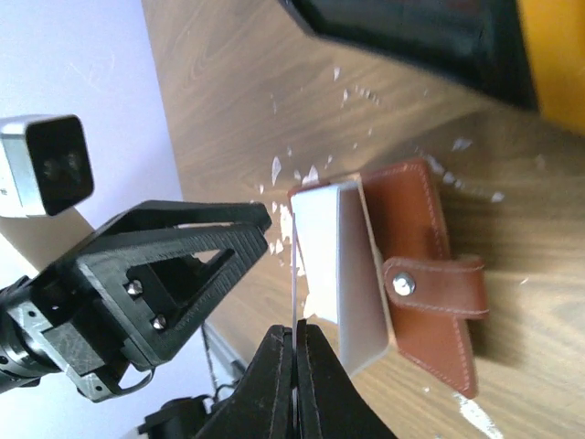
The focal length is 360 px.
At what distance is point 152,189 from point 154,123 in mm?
126

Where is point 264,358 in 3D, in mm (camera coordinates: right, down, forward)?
(-6, 28, 72)

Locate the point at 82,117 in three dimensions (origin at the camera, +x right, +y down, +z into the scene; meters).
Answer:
(-0.377, -0.185, 0.633)

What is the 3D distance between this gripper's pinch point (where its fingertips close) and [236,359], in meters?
0.53

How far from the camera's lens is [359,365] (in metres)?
0.19

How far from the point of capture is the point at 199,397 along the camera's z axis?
0.47 m

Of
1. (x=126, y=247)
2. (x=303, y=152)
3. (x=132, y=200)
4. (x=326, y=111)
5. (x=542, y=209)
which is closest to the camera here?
(x=542, y=209)

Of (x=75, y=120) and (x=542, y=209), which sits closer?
(x=542, y=209)

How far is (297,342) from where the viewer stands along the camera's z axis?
0.08 metres

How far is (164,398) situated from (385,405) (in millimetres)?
634

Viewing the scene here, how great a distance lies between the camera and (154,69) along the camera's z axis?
67.7cm

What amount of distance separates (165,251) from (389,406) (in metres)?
0.18

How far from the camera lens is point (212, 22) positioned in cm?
36.1

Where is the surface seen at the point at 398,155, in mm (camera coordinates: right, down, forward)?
(53, -33, 181)

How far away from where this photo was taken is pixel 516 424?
0.509 feet

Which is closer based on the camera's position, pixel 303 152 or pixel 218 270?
pixel 218 270

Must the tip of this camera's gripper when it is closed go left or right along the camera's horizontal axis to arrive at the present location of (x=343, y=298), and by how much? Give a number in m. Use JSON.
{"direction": "right", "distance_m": 0.024}

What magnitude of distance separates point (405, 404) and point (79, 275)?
0.647 feet

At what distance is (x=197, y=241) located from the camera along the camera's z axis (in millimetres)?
162

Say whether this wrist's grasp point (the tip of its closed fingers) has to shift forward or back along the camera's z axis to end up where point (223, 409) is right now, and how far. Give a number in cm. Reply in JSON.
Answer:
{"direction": "back", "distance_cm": 4.0}

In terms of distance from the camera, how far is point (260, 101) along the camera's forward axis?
0.997ft

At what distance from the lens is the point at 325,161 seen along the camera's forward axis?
23.8 cm

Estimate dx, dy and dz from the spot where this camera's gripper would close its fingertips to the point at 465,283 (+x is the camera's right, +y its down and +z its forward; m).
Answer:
(0.059, -0.011, 0.027)

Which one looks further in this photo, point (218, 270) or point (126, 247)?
point (218, 270)

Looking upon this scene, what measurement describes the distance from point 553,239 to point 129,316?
17.4 cm

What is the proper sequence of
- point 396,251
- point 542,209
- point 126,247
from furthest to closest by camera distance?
point 396,251 → point 126,247 → point 542,209

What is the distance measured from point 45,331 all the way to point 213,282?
72mm
